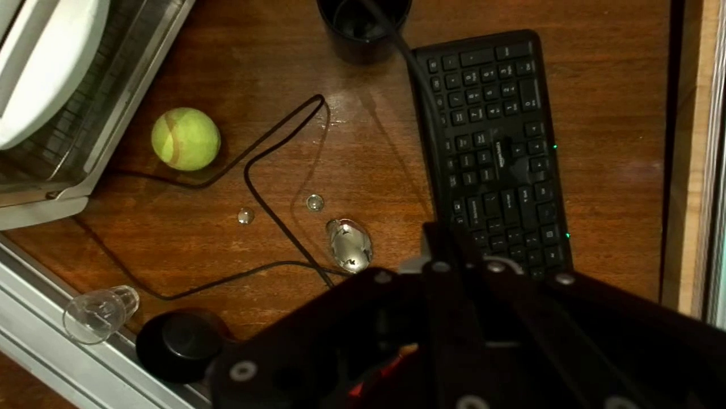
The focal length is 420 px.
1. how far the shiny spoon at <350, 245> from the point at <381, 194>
6.7 centimetres
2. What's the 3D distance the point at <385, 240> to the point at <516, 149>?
17.1 centimetres
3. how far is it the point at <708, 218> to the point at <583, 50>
24.5 centimetres
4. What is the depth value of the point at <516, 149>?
44.0 centimetres
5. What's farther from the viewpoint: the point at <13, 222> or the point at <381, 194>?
the point at <381, 194>
